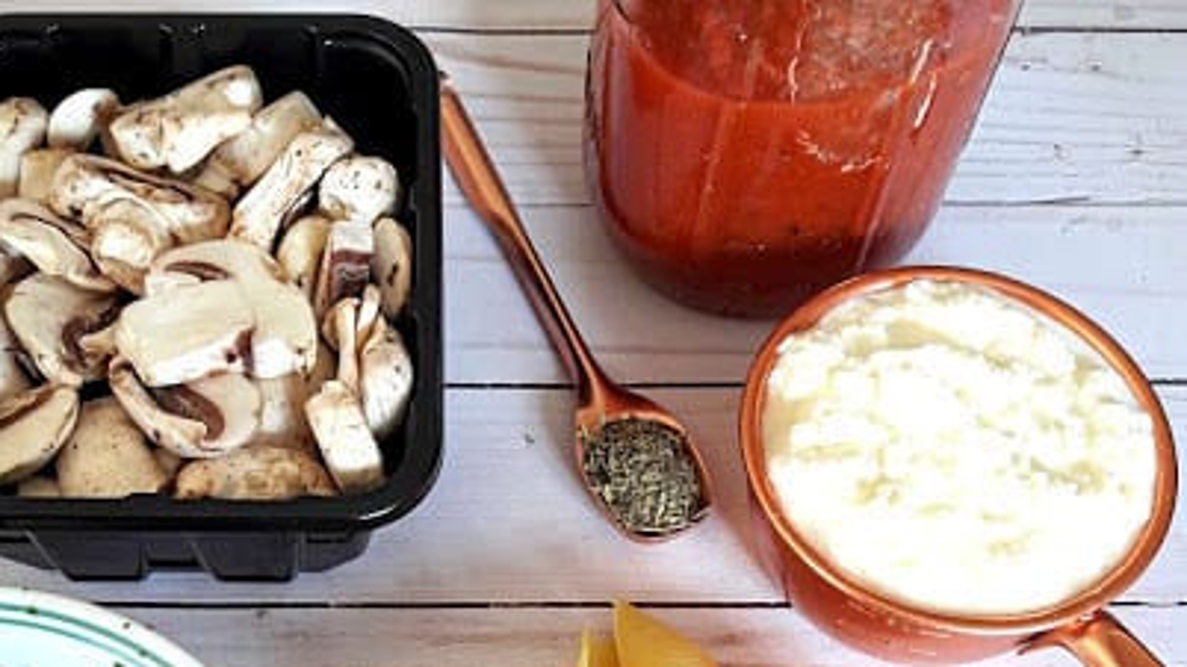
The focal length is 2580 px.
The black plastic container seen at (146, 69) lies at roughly 0.587 m from the camera.
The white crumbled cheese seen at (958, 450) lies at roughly 0.532 m from the camera.
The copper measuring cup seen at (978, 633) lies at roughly 0.525 m from the camera.
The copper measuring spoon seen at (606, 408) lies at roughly 0.590 m from the camera.
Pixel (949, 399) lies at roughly 0.537 m from the camera.
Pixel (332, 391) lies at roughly 0.535 m from the camera.
